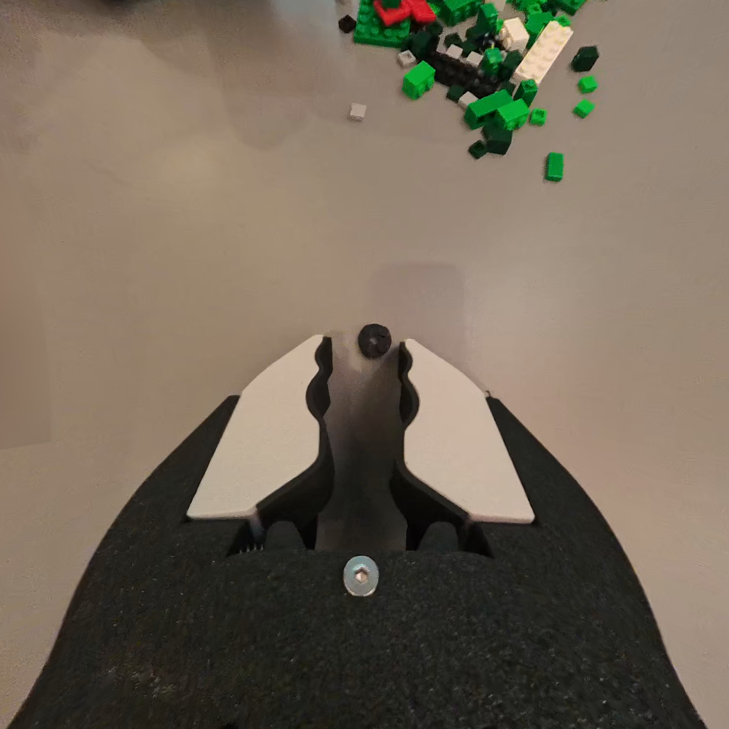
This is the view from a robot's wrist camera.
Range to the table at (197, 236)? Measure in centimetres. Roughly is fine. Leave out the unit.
16

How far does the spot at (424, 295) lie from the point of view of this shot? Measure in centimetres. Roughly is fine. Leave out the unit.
15

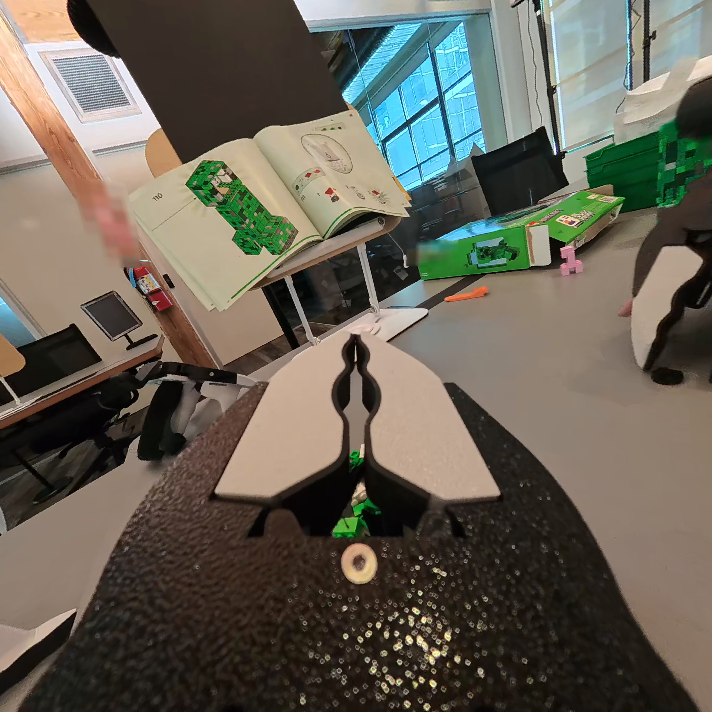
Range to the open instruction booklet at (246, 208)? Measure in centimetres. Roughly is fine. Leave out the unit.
39

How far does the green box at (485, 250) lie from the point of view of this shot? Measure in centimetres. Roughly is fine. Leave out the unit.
57

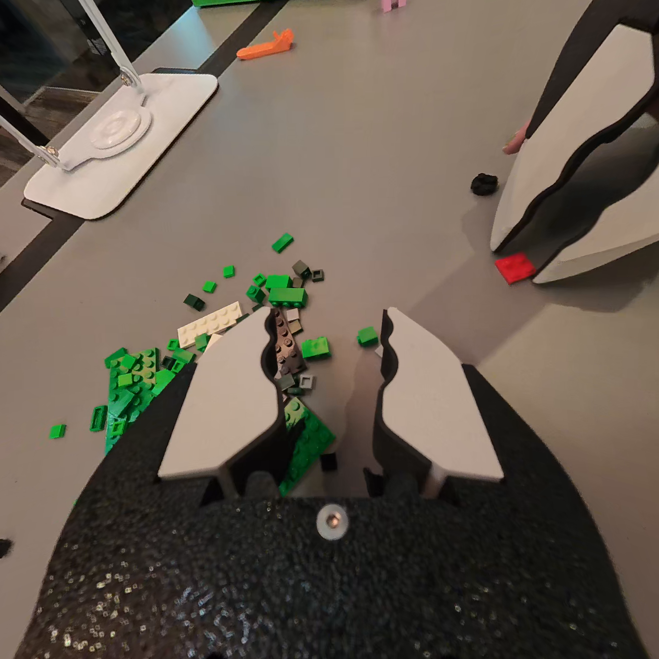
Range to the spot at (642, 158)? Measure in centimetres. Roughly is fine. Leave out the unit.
17

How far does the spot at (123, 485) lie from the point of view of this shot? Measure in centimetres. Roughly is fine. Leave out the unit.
6

